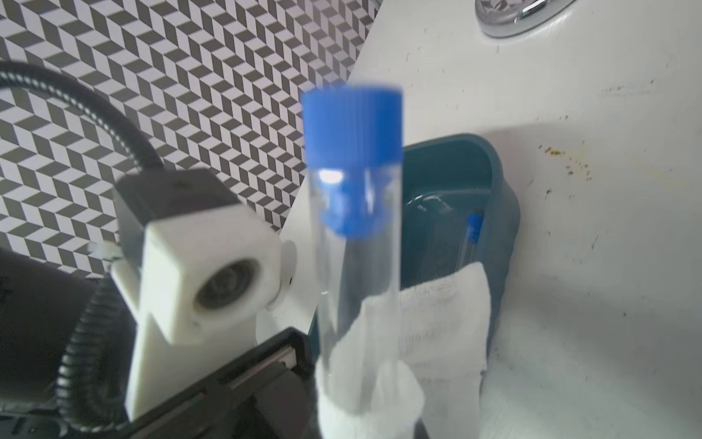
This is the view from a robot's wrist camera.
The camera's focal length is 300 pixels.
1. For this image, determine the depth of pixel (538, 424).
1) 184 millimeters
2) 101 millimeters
1)
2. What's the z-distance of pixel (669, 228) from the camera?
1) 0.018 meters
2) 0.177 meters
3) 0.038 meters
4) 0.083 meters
2)
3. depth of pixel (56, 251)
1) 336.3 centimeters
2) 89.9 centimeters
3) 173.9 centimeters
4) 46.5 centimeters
4)
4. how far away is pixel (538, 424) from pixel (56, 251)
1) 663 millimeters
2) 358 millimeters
1)
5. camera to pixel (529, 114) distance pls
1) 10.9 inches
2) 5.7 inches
1)
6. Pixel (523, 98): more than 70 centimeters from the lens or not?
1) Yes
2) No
2)
